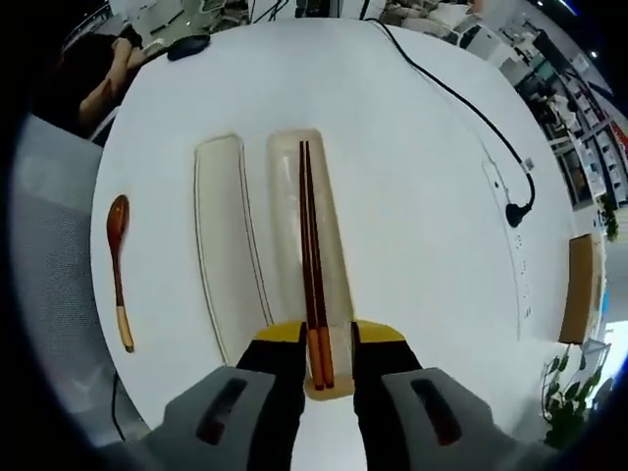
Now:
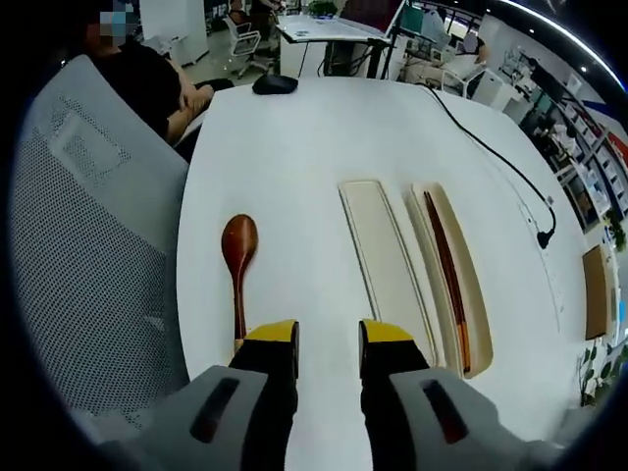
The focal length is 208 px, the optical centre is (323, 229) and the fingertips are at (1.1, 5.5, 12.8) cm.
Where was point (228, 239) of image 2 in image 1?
[110, 222]
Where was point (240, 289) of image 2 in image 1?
[116, 266]
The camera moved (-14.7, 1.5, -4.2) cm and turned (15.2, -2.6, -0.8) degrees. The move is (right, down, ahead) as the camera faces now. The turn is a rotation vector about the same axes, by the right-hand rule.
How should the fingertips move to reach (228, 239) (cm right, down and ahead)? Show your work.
In image 1: (110, 222)
Lens distortion: too large to triangulate
Estimated depth ≈ 19.4 cm
Right of the camera ≈ -9.7 cm
Down from the camera ≈ 1.1 cm
From the fingertips = (right, down, depth) − fingertips = (-9.7, 1.1, 19.4) − (1.1, 5.5, 12.8) = (-10.8, -4.4, 6.6) cm
Between the fingers? no
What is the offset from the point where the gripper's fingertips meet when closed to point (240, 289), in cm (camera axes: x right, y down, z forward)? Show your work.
In image 1: (116, 266)
Lens distortion: too large to triangulate
Estimated depth ≈ 17.8 cm
Right of the camera ≈ -7.9 cm
Down from the camera ≈ 5.7 cm
From the fingertips = (right, down, depth) − fingertips = (-7.9, 5.7, 17.8) − (1.1, 5.5, 12.8) = (-9.0, 0.2, 5.0) cm
Between the fingers? no
